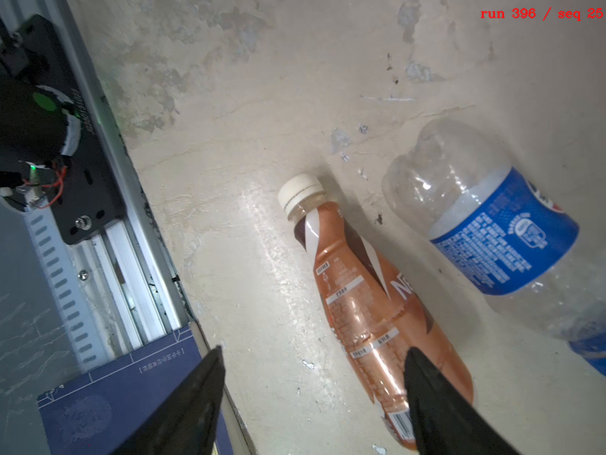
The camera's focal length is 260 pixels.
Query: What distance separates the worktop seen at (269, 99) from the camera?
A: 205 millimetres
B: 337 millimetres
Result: A
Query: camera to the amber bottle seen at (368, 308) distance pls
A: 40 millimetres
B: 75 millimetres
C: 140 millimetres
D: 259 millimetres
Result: C
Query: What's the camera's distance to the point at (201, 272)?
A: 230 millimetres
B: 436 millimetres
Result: A
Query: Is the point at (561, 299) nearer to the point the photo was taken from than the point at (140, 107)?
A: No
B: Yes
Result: B
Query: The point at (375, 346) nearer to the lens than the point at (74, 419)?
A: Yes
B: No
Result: A
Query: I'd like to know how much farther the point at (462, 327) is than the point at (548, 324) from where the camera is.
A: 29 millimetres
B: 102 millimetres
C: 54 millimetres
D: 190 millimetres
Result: C
